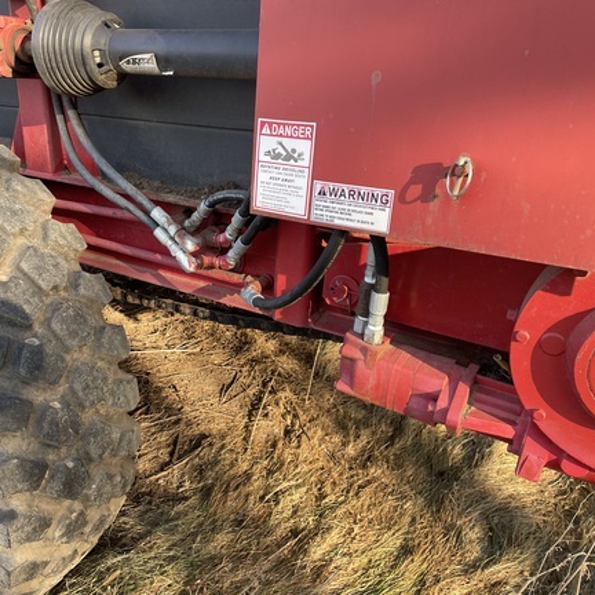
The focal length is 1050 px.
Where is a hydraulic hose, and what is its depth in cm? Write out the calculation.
Position in the image: (116, 197)
Opposite edges: (51, 94), (192, 272)
Apparent size = √((192 − 51)² + (272 − 94)²) = 227 px
Actual size ≈ 42.5 cm
Distance from the camera = focal length × actual size / apparent size = 1050 × 42.5 / 227 = 196.6 cm
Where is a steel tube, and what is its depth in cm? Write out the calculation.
Position in the image: (185, 53)
Opposite edges: (106, 48), (256, 54)
Apparent size = √((256 − 106)² + (54 − 48)²) = 150 px
Actual size ≈ 26.6 cm
Distance from the camera = focal length × actual size / apparent size = 1050 × 26.6 / 150 = 186.2 cm
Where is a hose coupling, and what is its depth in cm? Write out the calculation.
Position in the image: (376, 318)
Opposite edges: (372, 343), (380, 294)
Apparent size = √((380 − 372)² + (343 − 294)²) = 50 px
Actual size ≈ 8.7 cm
Distance from the camera = focal length × actual size / apparent size = 1050 × 8.7 / 50 = 182.7 cm
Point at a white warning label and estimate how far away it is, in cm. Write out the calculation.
Position in the image: (284, 165)
Opposite edges: (283, 214), (285, 121)
Apparent size = √((285 − 283)² + (214 − 121)²) = 93 px
Actual size ≈ 15.1 cm
Distance from the camera = focal length × actual size / apparent size = 1050 × 15.1 / 93 = 170.5 cm
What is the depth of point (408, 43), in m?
1.542
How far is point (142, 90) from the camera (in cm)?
209.9
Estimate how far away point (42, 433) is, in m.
1.823
